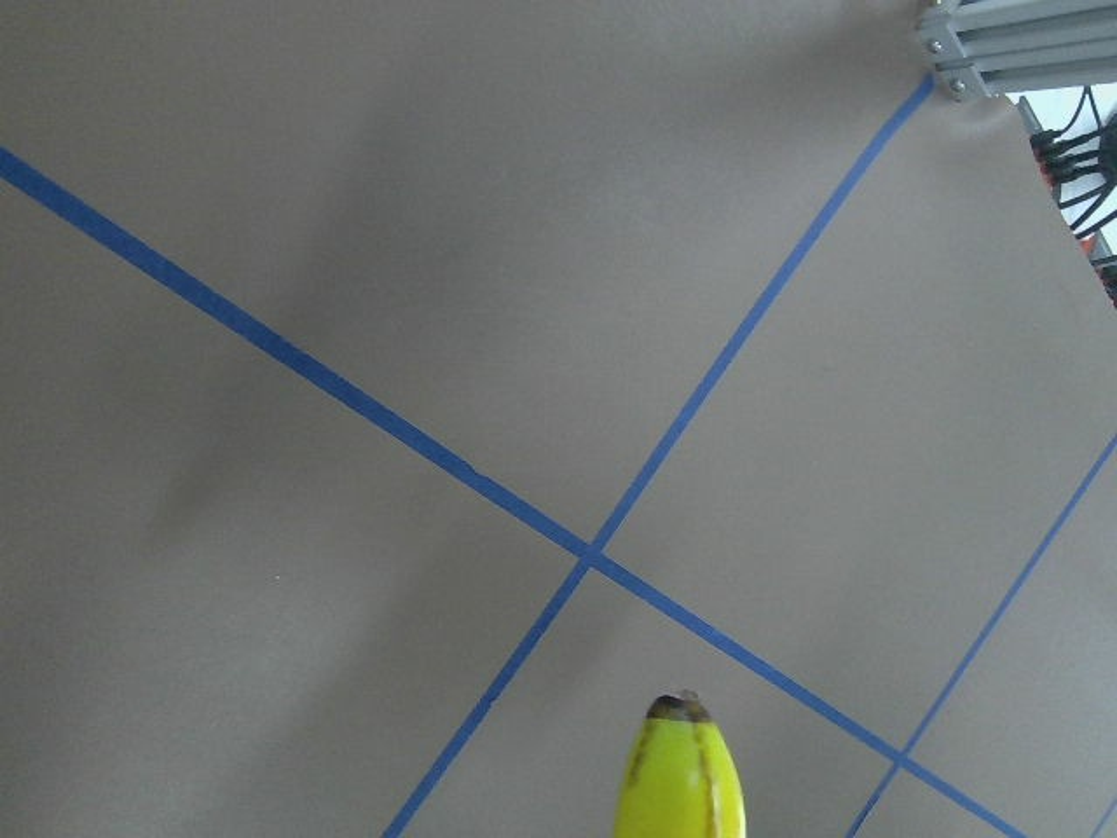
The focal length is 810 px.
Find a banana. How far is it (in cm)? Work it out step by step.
Location: (681, 789)
Edges: (629, 764), (733, 764)
Apparent span = 733 - 629 = 104 px
Physical span: about 4.0 cm
Depth = focal length * physical span / apparent span = 810 * 4.0 / 104 = 31.2 cm
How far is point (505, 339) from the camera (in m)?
0.423
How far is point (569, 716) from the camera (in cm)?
50.6
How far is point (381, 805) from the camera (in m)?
0.458
